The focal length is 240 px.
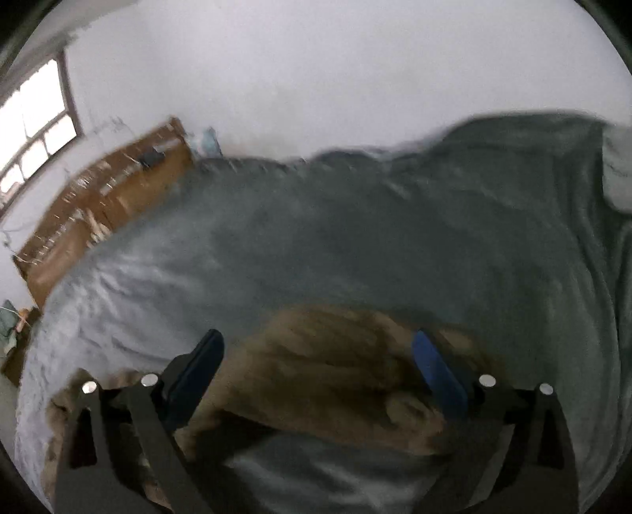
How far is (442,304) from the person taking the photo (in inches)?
10.13

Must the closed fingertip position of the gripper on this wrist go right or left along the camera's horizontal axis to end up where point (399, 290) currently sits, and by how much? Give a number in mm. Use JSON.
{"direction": "right", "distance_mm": 102}

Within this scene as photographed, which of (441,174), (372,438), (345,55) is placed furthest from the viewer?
(345,55)

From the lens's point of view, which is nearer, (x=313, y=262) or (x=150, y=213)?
(x=313, y=262)

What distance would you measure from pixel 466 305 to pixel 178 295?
52.9cm

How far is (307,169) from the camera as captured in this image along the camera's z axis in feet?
2.48

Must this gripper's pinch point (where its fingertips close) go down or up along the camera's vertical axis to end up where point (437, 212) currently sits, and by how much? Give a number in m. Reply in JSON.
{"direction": "up", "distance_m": 0.118}

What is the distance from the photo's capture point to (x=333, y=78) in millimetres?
581

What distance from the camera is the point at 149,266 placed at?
2.137ft

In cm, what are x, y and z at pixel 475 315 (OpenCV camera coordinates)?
(18.2, 6.4, 23.4)

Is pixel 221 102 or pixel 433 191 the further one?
pixel 221 102

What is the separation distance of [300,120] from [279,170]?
0.681 ft

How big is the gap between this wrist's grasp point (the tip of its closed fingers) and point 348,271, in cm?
23.0

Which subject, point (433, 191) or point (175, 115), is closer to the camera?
point (433, 191)

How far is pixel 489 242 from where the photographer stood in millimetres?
295

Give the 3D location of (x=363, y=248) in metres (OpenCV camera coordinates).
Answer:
(0.072, -0.018, 0.380)

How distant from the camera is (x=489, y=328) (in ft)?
0.71

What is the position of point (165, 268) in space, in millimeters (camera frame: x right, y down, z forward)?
(-431, 25, 589)

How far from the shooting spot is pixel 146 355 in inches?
13.90

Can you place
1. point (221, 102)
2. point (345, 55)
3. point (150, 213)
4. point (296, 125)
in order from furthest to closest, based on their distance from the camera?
point (150, 213), point (221, 102), point (296, 125), point (345, 55)

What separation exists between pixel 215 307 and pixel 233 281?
0.06 metres

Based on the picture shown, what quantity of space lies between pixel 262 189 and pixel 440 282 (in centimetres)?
64.5

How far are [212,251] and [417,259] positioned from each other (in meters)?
0.46

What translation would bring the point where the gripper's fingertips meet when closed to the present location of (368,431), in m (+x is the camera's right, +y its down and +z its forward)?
(0.043, 0.114, 0.041)

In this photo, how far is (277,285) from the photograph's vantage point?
383mm

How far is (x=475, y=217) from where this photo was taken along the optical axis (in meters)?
0.34

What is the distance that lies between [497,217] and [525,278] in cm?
12.6
